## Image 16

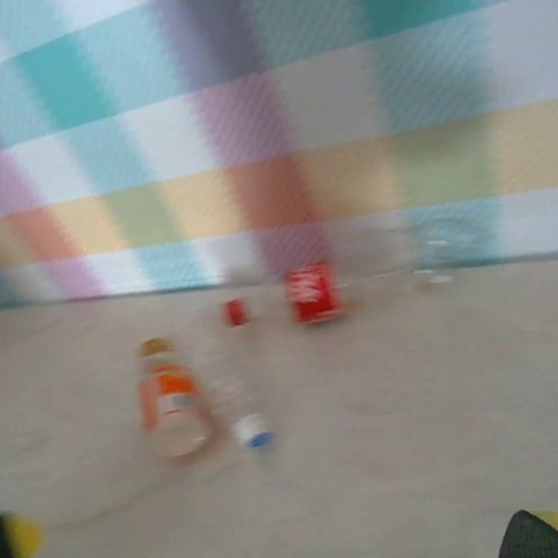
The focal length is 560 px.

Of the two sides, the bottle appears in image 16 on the left.
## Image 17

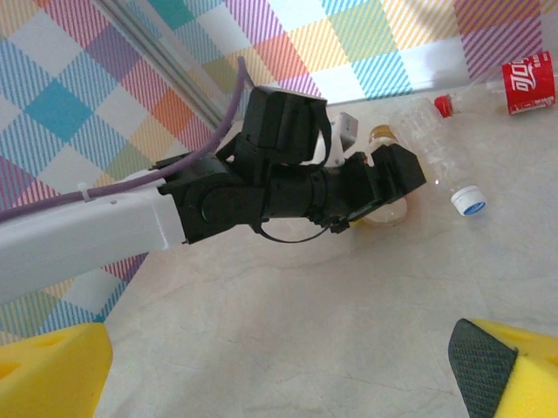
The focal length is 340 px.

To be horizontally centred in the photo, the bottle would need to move left.
